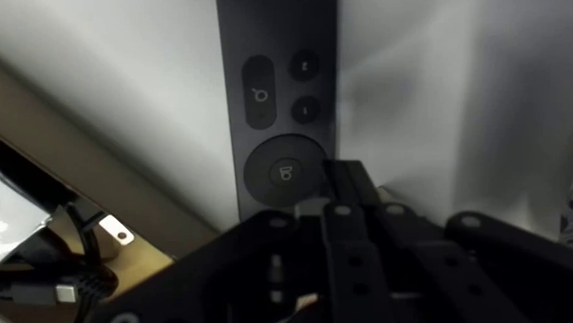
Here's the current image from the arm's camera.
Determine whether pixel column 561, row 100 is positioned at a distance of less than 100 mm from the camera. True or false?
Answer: false
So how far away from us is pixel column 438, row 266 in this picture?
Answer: 99 mm
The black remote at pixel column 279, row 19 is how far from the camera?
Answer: 174 mm
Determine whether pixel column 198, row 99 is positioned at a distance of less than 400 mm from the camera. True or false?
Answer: true
